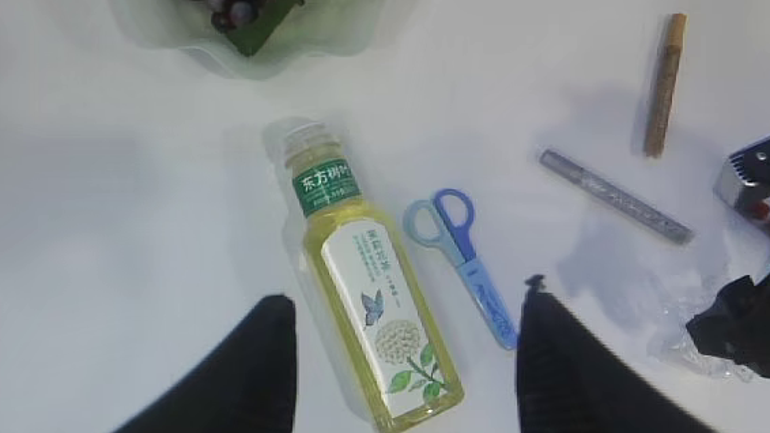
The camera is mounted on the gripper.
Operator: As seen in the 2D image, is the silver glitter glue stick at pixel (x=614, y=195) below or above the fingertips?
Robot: above
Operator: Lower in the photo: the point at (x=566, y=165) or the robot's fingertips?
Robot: the robot's fingertips
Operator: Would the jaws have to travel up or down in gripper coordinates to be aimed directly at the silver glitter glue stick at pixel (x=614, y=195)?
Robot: down
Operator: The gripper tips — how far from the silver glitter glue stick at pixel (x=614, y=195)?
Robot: 0.425 m
